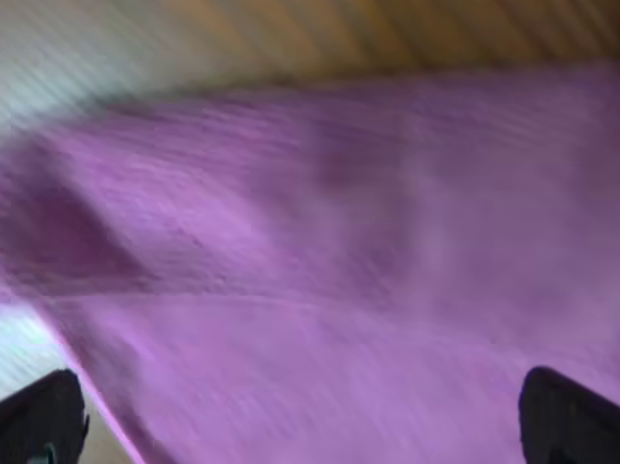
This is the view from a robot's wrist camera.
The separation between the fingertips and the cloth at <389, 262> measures 8.4 centimeters.
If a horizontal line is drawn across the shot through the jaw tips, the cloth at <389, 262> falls above it.
